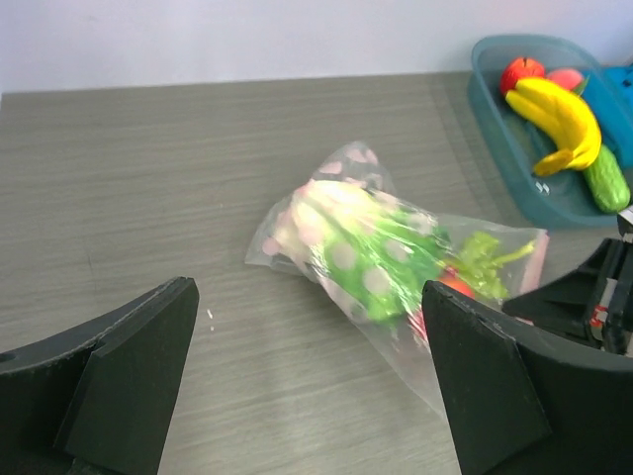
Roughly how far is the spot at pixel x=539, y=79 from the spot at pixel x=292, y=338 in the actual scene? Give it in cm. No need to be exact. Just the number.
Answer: 57
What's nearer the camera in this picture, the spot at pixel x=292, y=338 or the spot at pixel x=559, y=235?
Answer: spot at pixel x=292, y=338
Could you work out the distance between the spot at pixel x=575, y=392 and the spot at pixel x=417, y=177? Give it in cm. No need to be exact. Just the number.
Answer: 55
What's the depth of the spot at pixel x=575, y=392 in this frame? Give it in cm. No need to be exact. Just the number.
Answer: 6
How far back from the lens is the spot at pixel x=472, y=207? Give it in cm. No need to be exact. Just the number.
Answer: 58
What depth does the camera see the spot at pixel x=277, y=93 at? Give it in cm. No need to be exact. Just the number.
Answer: 62
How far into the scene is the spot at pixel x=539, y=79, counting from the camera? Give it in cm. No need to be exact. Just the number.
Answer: 62
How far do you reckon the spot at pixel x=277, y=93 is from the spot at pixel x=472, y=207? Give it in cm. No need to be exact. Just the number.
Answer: 35
